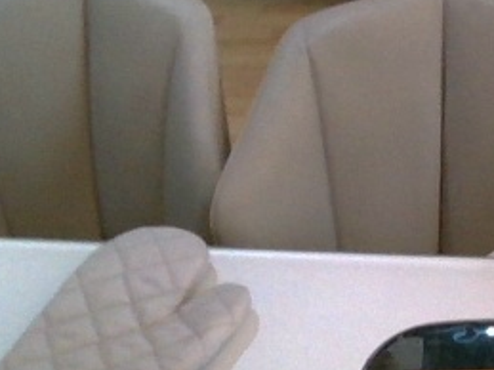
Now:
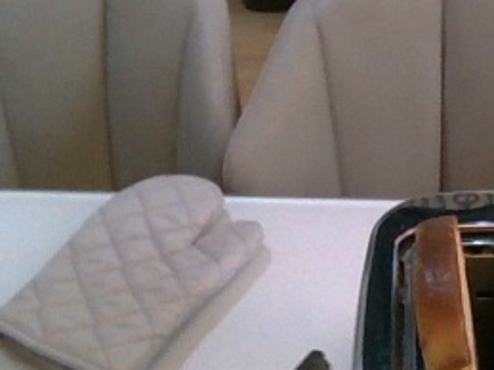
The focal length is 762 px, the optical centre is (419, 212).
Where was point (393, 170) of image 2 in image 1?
[390, 214]
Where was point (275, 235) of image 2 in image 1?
[264, 297]
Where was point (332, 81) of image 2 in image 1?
[326, 116]
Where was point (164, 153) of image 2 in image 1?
[151, 185]
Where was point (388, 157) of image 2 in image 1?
[384, 194]
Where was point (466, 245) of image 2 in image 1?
out of view
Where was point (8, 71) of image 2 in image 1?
out of view
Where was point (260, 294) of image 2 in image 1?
out of view
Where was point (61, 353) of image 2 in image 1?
out of view
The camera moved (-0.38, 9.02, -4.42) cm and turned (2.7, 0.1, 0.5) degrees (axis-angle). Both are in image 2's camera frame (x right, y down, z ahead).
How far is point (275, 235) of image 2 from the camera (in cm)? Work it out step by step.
Match in image 1: (264, 297)
Lens distortion: small
Without the rotation = (264, 297) rotated by (-2.7, -0.1, -0.5) degrees = (263, 335)
Shift in y = 335 − 235 = 100 px
Pixels from centre = 335 − 212 = 123 px
Depth = (focal length × move down − pixels from centre × move ahead) / shift = (762 × 9.02 − 123 × (-4.42)) / 100 = (6873.24 − (-543.66)) / 100 = 7416.9 / 100 = 74.2 cm
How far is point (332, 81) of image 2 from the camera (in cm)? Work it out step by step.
Match in image 1: (326, 116)
Lens distortion: small
Without the rotation = (326, 116) rotated by (-2.7, -0.1, -0.5) degrees = (324, 153)
Shift in y = 153 − 81 = 72 px
Pixels from centre = 153 − 212 = -59 px
Depth = (focal length × move down − pixels from centre × move ahead) / shift = (762 × 9.02 − (-59) × (-4.42)) / 72 = (6873.24 − 260.78) / 72 = 6612.46 / 72 = 91.8 cm
